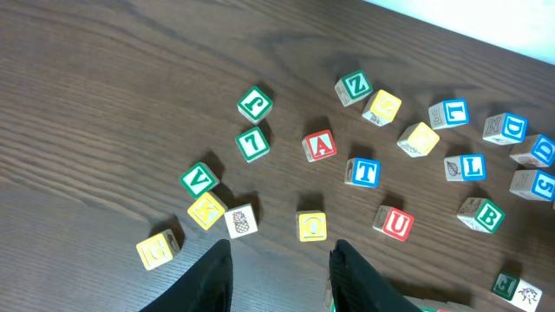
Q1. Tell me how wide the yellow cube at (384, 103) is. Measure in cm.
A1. 3.5

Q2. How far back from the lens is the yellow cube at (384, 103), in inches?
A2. 13.0

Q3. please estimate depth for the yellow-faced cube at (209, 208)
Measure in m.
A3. 0.305

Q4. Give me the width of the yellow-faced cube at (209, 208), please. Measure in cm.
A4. 3.3

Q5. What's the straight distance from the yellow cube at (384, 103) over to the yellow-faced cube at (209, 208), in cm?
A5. 23.3

